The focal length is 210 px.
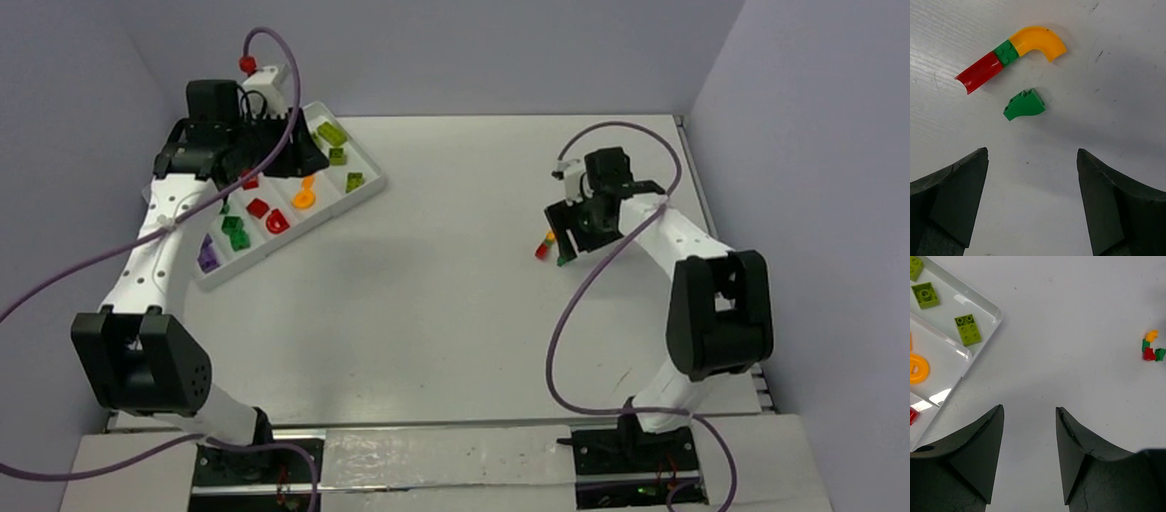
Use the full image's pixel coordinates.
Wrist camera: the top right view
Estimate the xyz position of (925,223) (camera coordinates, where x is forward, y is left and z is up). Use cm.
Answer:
(7.0, 3.8, -3.2)

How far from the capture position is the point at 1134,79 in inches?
7.13

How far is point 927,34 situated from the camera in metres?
0.165

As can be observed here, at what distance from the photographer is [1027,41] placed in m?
0.154

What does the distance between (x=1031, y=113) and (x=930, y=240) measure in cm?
12.1

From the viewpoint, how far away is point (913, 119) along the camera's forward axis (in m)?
0.196

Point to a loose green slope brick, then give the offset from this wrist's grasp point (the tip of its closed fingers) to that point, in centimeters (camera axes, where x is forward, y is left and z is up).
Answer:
(1024, 104), offset (2.5, 0.7, 3.7)

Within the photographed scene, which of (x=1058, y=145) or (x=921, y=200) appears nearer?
(x=921, y=200)

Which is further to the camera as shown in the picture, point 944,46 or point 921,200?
point 944,46

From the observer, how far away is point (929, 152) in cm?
21.2

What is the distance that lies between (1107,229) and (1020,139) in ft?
0.443

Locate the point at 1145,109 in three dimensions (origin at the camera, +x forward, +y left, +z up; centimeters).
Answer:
(19.3, -10.0, 1.7)

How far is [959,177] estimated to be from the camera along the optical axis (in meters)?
0.099

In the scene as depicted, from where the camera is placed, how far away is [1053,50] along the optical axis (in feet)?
0.513

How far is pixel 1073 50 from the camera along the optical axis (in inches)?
6.73

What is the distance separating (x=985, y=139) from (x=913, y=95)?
0.245 feet

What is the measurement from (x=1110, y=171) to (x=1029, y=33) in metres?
0.112

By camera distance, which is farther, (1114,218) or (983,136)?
(983,136)
